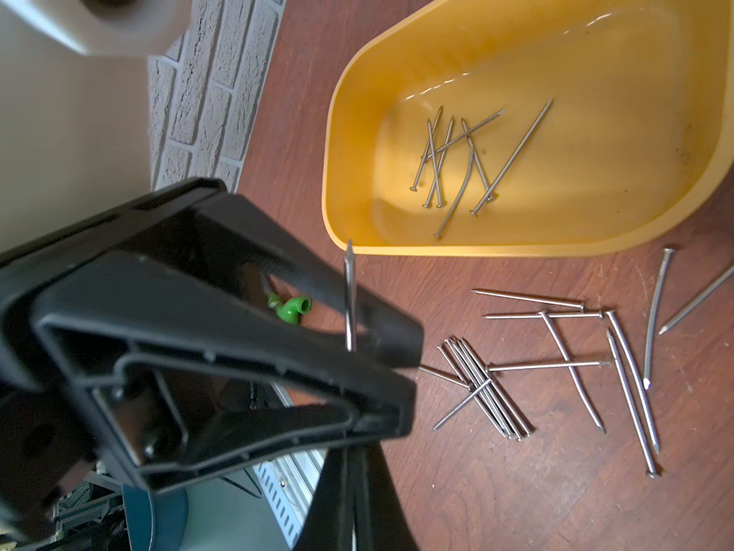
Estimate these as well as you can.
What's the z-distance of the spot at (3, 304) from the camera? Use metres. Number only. 0.06
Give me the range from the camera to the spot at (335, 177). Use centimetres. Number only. 28
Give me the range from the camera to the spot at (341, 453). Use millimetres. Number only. 81
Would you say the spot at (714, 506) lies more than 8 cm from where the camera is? yes
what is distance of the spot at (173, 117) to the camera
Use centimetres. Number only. 51
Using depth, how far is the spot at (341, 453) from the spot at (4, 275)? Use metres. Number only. 0.09
